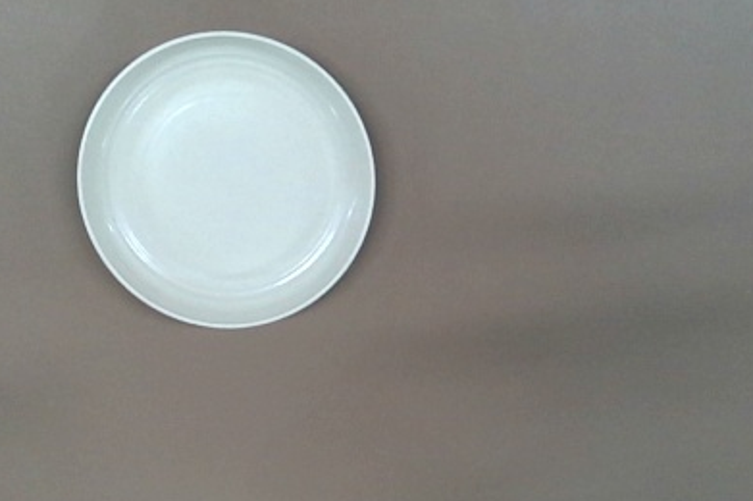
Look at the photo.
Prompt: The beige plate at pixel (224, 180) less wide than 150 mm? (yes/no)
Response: No.

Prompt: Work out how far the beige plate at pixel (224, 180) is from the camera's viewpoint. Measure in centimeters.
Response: 51.7 cm.

